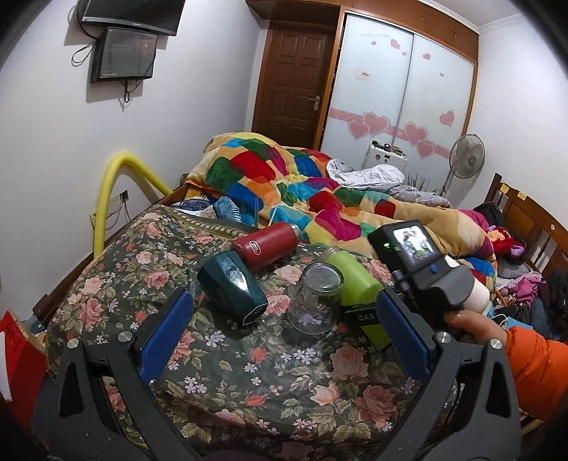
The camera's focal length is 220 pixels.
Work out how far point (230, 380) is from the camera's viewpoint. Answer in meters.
0.207
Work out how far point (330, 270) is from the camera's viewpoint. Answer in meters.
0.270
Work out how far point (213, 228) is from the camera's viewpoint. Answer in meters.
0.597
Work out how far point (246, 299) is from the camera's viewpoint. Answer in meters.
0.253
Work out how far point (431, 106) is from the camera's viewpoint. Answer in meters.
1.572
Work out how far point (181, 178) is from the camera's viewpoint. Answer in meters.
1.681
